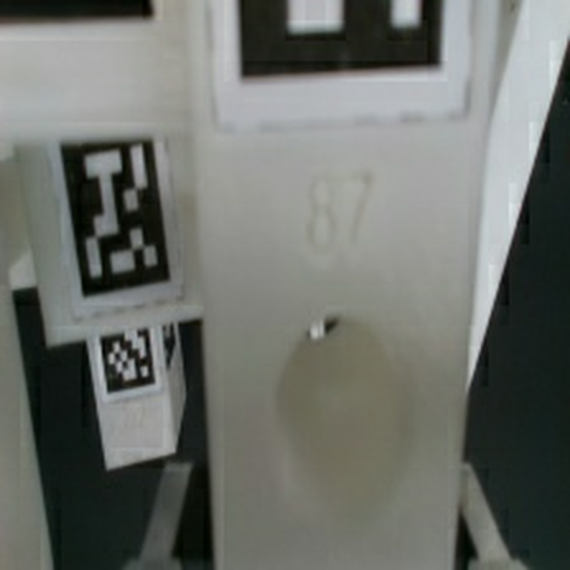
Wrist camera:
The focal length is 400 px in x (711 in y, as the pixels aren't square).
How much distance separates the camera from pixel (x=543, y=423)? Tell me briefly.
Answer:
The z-distance from the camera to pixel (x=543, y=423) is 8.3in.
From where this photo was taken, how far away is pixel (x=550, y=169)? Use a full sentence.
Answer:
The distance from the camera to pixel (x=550, y=169) comes out to 7.4in.
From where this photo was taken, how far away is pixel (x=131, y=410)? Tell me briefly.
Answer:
The camera is separated from pixel (x=131, y=410) by 6.9in.
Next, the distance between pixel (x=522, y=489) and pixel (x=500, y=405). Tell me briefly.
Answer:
Pixel (x=500, y=405) lies at a distance from pixel (x=522, y=489) of about 1.3in.
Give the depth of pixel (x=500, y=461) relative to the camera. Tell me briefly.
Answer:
From the lens, pixel (x=500, y=461) is about 8.5in away.
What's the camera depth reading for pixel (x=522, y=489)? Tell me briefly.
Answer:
The depth at pixel (x=522, y=489) is 8.6in.
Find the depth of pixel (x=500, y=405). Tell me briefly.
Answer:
In camera coordinates, pixel (x=500, y=405) has a depth of 8.2in.
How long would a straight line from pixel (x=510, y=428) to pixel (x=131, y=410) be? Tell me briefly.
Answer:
Between pixel (x=510, y=428) and pixel (x=131, y=410), the distance is 7.4in.
